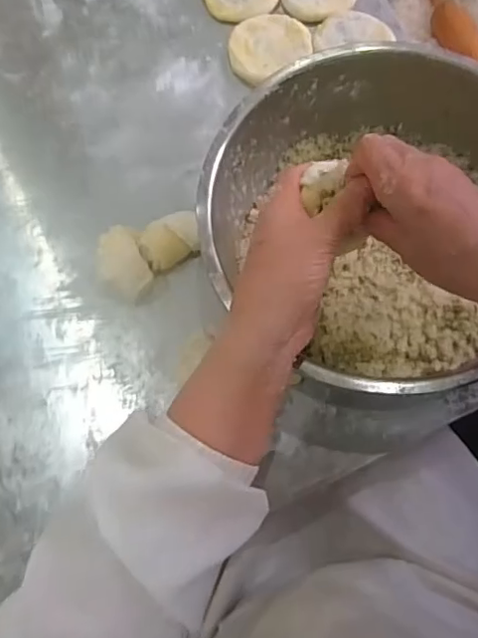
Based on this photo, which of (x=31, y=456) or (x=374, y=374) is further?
(x=31, y=456)

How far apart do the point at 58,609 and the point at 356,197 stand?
0.265 m

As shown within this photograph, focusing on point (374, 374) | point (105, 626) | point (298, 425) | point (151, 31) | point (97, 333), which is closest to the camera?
point (105, 626)

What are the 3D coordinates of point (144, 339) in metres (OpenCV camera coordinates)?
(-0.079, 0.015, 0.524)

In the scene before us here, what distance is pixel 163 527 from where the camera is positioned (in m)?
0.299

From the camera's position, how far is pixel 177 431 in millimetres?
316

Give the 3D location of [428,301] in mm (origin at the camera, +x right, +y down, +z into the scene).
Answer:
(149, -15, 415)

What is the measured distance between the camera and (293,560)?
22.54 inches

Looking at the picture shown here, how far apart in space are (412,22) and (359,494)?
2.168 ft

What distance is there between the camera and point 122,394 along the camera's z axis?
1.694 ft

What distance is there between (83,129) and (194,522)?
437mm

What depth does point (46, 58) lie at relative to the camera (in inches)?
24.36

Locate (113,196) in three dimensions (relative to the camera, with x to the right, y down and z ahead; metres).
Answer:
(-0.119, -0.125, 0.569)

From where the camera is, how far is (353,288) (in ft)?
1.441

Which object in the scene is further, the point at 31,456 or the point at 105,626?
the point at 31,456

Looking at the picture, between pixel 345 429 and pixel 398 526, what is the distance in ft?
0.367

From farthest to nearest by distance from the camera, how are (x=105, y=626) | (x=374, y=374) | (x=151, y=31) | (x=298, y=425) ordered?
1. (x=151, y=31)
2. (x=298, y=425)
3. (x=374, y=374)
4. (x=105, y=626)

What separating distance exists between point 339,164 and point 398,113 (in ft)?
0.546

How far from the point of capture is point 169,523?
11.80 inches

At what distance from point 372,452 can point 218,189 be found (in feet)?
0.820

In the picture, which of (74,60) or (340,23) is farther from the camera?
(74,60)

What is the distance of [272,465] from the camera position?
484 mm

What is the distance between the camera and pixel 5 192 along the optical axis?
58.0 cm
